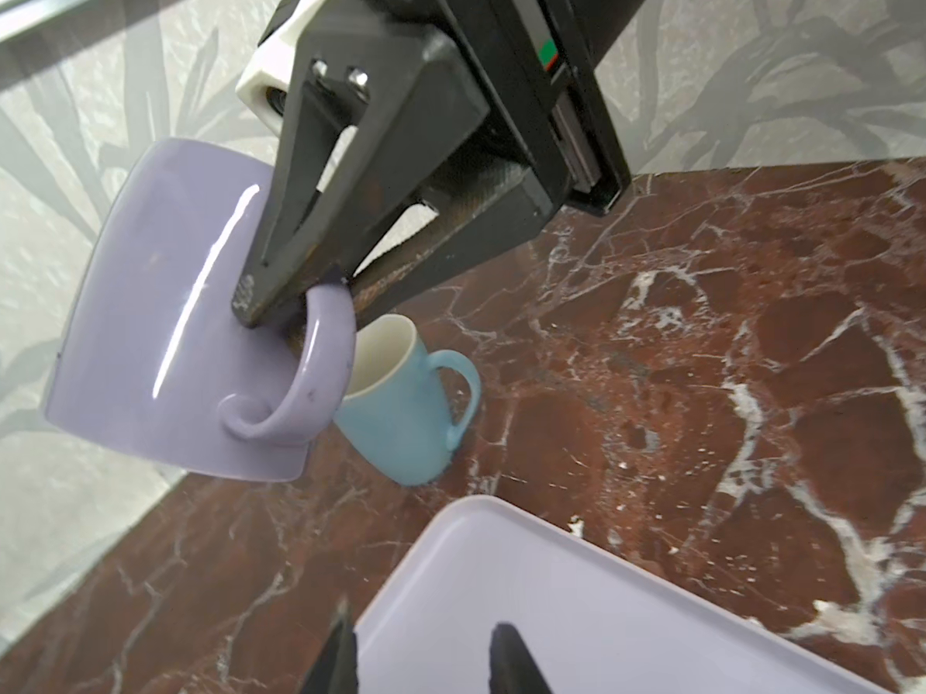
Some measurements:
<question>how far ahead along the gripper direction is the light blue mug seen at <395, 409>
In centimeters, please. Round it. Answer in JSON.</question>
<answer>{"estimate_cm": 23}</answer>
<question>lateral offset of the light blue mug seen at <395, 409> from the gripper fingers? In centimeters, please. Round it. Answer in JSON. Positive means right.</question>
<answer>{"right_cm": -2}</answer>
